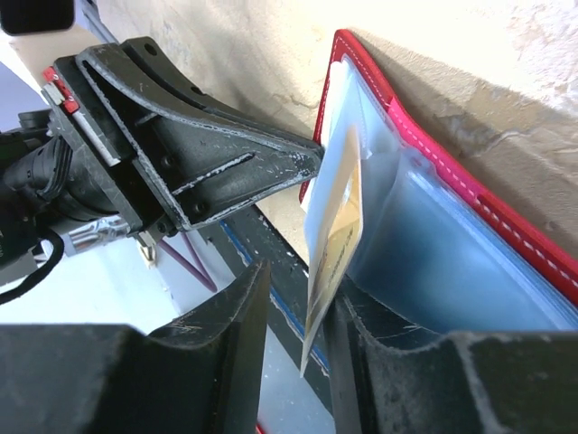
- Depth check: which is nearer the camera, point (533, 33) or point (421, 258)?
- Point (533, 33)
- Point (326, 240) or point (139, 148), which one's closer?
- Point (326, 240)
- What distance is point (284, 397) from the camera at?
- About 37.1 centimeters
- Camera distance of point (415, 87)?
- About 13.2 centimeters
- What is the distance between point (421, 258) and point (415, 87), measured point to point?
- About 6.5 centimeters
